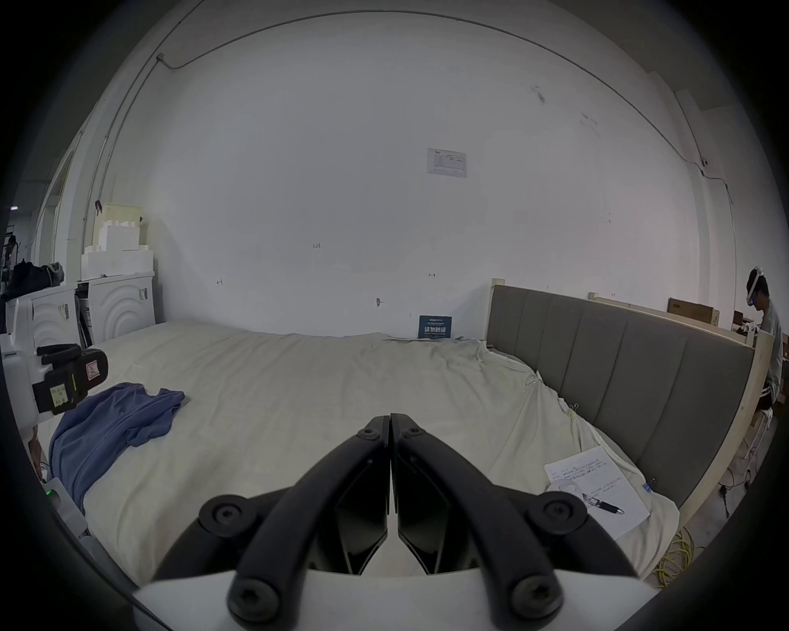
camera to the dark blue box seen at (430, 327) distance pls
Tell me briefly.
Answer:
The dark blue box seen at (430, 327) sits 124.3 cm from the camera.
